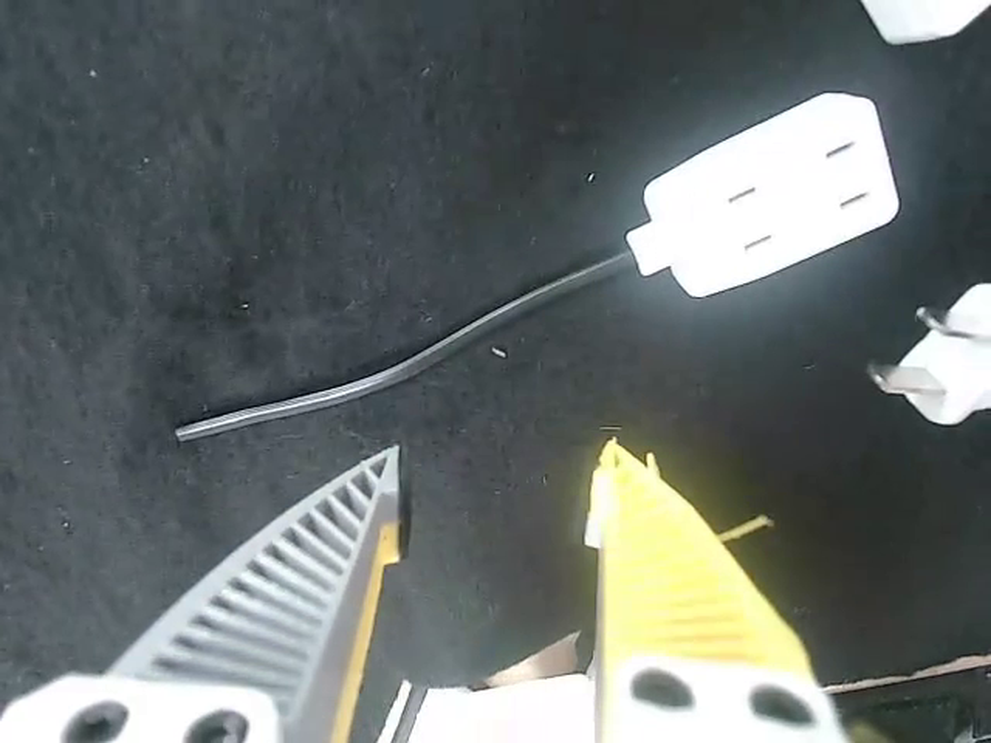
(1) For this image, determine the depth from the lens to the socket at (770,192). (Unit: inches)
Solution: I'd estimate 6.0 in.
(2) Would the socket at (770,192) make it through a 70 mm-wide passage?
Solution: Yes.
